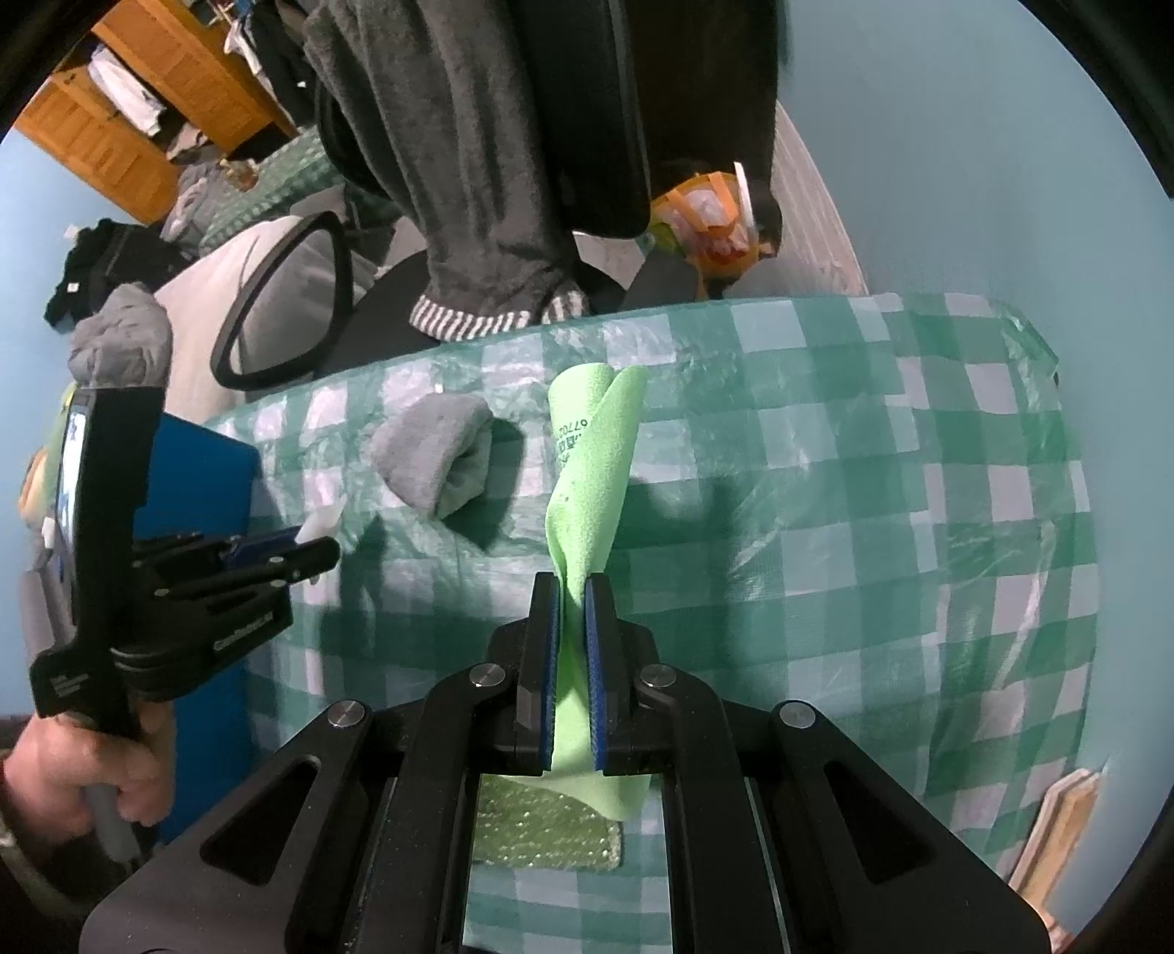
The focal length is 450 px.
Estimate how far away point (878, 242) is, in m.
0.410
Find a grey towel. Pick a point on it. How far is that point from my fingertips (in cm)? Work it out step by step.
Where the fingertips would meet: pixel (572, 600), depth ≈ 12.9 cm
Grey towel: pixel (430, 452), depth ≈ 19.9 cm
Ahead = object depth - fingertip depth = 19.9 - 12.9 = 7.0 cm
Right of the fingertips ≈ -6.4 cm
Down from the fingertips ≈ -4.7 cm
Total distance = sqrt(ahead^2 + right^2 + down^2) = sqrt(7.0^2 + (-6.4)^2 + (-4.7)^2) = 10.6 cm
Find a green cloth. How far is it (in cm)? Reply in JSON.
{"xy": [858, 521], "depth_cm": 17.8}
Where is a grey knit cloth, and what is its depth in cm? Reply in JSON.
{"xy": [475, 127], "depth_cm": 34.2}
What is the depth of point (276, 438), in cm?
28.7
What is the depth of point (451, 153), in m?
0.384
